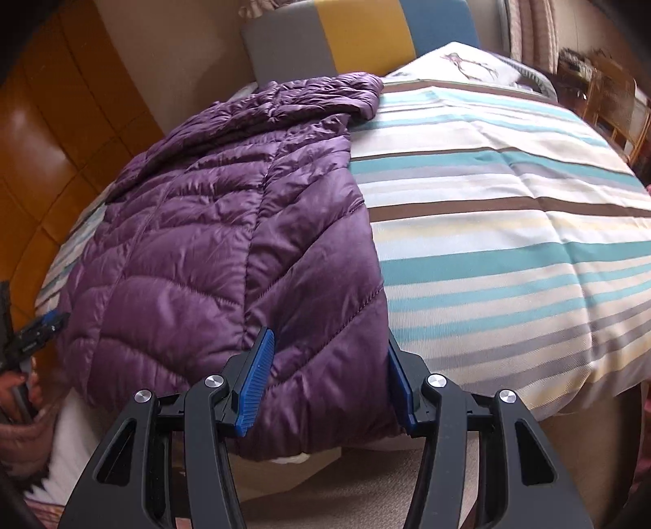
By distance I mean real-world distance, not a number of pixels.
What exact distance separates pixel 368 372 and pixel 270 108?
1.148 ft

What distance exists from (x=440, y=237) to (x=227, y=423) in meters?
0.158

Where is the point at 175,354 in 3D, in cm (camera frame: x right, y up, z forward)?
(-8.6, -4.8, 12.0)

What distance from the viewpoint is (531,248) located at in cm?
13.2

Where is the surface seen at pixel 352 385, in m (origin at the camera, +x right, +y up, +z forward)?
(0.011, -0.047, 0.095)

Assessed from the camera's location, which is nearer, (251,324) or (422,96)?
(251,324)

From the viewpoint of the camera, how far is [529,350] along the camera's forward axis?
0.099 meters

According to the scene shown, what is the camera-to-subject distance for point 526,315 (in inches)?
4.33

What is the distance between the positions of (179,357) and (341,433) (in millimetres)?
96

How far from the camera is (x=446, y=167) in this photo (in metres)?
0.197

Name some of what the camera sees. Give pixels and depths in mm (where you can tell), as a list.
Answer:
- striped duvet (509,228): 146 mm
- jacket (228,244): 166 mm
- pillow (468,65)

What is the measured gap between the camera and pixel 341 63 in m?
0.829

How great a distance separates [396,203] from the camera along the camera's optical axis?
0.182 meters

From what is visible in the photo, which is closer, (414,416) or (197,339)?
(414,416)

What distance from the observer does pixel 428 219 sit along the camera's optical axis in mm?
167

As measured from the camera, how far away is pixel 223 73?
106.5cm

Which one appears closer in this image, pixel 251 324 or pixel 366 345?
pixel 366 345

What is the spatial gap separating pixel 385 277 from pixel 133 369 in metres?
0.174
